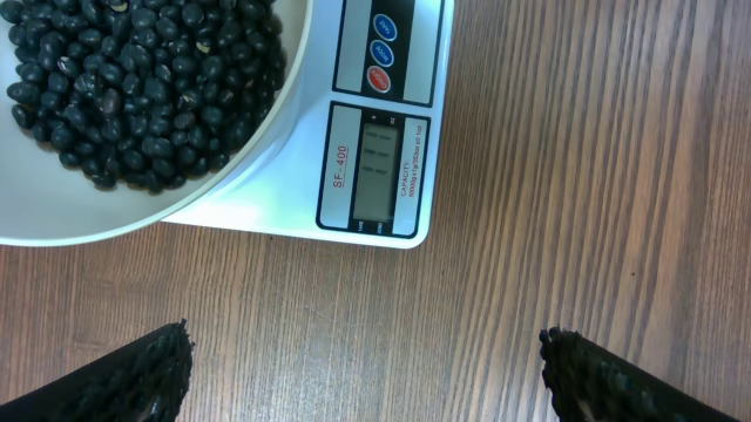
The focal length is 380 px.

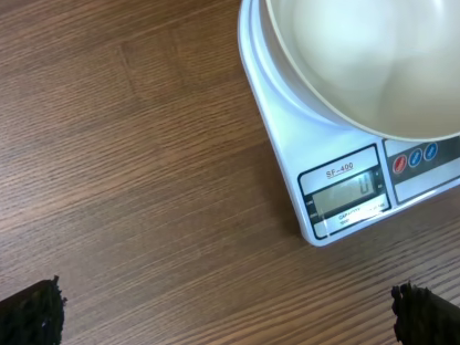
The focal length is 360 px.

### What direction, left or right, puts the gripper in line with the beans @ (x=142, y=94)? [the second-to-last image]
Left

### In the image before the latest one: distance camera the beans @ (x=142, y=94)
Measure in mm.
165 millimetres

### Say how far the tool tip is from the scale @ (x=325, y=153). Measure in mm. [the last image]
188 millimetres

